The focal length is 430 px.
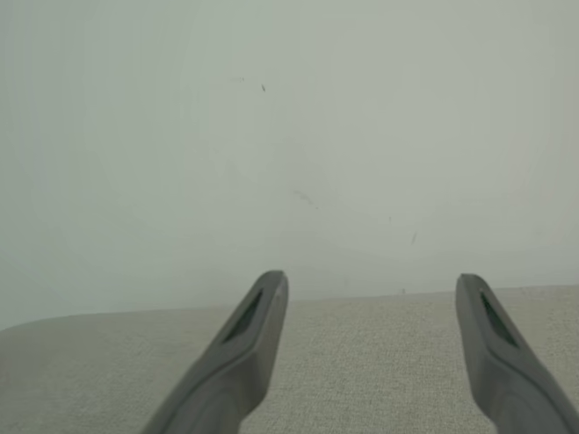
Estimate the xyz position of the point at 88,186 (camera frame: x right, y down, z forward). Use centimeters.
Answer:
(-33.0, -4.8, 80.3)

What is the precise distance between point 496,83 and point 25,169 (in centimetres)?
77.7

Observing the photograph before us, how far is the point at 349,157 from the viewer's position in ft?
2.047

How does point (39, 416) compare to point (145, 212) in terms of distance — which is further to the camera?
point (145, 212)

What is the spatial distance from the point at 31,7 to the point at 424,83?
595mm

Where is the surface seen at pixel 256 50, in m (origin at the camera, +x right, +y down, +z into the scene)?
(-0.043, -0.227, 0.632)

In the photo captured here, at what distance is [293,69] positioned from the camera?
2.036 feet

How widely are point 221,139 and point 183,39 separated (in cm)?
14.2

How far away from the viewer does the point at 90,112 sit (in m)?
0.757

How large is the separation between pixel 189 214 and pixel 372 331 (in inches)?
17.59

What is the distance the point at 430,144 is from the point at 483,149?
0.234ft

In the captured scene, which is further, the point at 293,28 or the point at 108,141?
the point at 108,141

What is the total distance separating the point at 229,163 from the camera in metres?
0.696

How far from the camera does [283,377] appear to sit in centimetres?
34.2

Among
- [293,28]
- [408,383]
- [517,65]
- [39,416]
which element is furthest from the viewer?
[293,28]

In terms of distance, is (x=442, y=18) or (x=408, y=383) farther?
(x=442, y=18)

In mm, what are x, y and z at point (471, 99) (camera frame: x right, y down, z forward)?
(235, -155, 544)

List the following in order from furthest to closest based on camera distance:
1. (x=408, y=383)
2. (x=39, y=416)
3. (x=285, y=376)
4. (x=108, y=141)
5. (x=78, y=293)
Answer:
(x=78, y=293), (x=108, y=141), (x=39, y=416), (x=285, y=376), (x=408, y=383)

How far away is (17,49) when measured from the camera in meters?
0.769

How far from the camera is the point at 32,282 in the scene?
92.6 centimetres

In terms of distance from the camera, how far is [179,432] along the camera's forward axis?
0.071 meters

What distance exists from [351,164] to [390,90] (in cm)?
11.4

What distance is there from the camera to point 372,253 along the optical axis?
652mm
